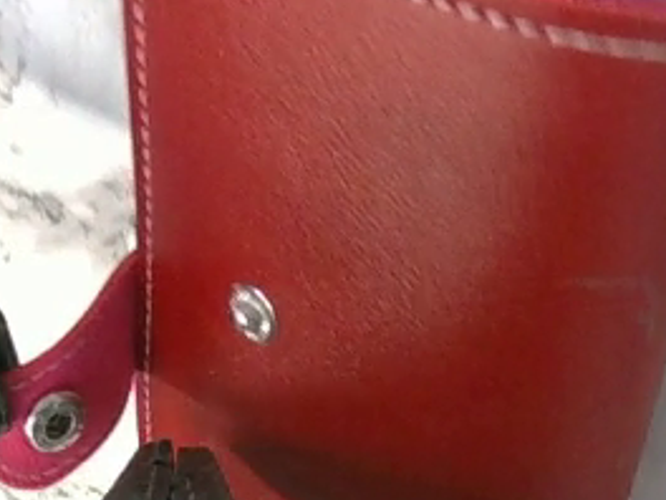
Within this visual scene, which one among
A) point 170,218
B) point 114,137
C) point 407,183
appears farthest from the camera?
point 114,137

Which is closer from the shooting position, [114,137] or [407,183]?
[407,183]

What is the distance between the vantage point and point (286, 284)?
0.13 meters

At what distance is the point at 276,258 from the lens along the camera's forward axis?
130 mm

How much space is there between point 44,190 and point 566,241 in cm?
13.4

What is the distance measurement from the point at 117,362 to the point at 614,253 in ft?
0.26

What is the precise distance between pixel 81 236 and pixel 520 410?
4.58 inches

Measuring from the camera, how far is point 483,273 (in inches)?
4.41

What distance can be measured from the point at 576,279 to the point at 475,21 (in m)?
0.03

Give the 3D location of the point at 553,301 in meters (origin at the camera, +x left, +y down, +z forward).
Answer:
(-0.023, 0.006, 0.109)

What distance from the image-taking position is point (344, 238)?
0.400ft

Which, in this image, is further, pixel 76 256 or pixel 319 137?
pixel 76 256

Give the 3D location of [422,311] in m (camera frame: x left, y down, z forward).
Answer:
(-0.010, 0.007, 0.119)

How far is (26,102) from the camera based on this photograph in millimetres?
202

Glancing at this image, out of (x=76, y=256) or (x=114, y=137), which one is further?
(x=76, y=256)

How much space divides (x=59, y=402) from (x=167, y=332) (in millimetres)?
20

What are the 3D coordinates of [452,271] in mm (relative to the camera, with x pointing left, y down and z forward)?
(-13, 3, 114)

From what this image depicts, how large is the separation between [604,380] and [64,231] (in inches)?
5.11

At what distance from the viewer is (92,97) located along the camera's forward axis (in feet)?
0.61

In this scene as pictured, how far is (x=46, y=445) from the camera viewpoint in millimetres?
137

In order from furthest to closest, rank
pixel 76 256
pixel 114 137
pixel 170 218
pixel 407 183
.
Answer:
pixel 76 256 > pixel 114 137 > pixel 170 218 > pixel 407 183

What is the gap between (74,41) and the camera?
0.608 ft

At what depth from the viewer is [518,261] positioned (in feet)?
0.36
